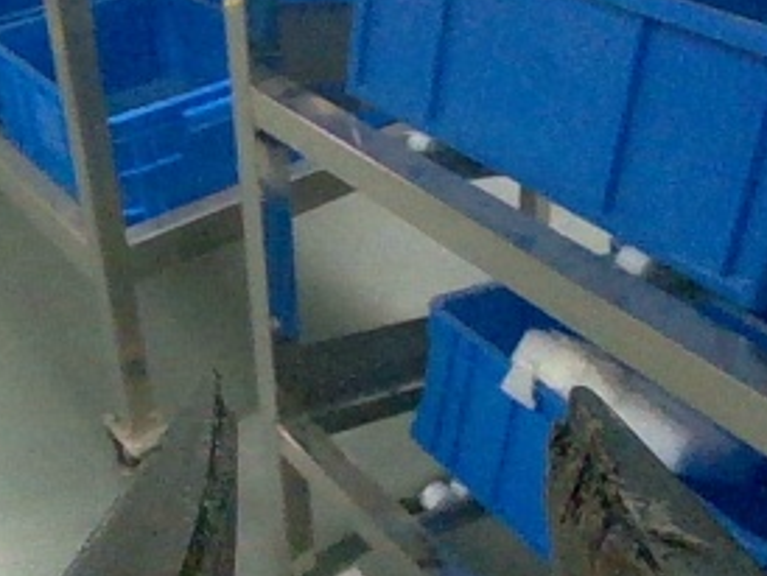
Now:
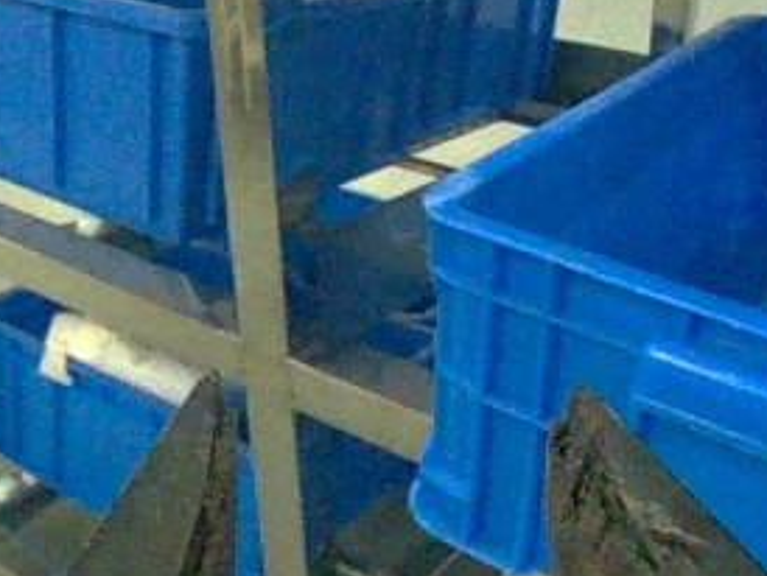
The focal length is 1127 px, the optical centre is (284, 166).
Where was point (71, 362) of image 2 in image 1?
[538, 385]
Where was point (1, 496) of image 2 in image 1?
[431, 502]
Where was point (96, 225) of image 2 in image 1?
[643, 262]
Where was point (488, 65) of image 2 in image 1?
out of view
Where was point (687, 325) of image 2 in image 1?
out of view
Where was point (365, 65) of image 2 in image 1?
out of view
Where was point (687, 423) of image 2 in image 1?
out of view
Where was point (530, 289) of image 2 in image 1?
out of view
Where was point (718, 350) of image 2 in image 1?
out of view
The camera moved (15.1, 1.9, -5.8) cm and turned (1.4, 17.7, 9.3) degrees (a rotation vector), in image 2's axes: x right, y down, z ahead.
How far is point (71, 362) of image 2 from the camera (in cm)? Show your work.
Same point in image 1: (538, 385)
Lens distortion: small
Without the rotation = (538, 385) rotated by (-1.4, -17.7, -9.3) degrees = (221, 393)
Shift in x = 221 - 71 = 150 px
Pixels from centre = 221 - 284 = -63 px
Depth = (focal length × move right - pixels from centre × move ahead) / shift = (1127 × 15.1 - (-63) × (-5.8)) / 150 = (17017.7 - 365.4) / 150 = 16652.3 / 150 = 111.0 cm
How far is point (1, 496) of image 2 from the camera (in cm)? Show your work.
Same point in image 1: (431, 502)
Lens distortion: small
Without the rotation = (431, 502) rotated by (-1.4, -17.7, -9.3) degrees = (137, 532)
Shift in x = 137 - 1 = 136 px
Pixels from centre = 137 - 284 = -147 px
Depth = (focal length × move right - pixels from centre × move ahead) / shift = (1127 × 15.1 - (-147) × (-5.8)) / 136 = (17017.7 - 852.6) / 136 = 16165.1 / 136 = 118.9 cm
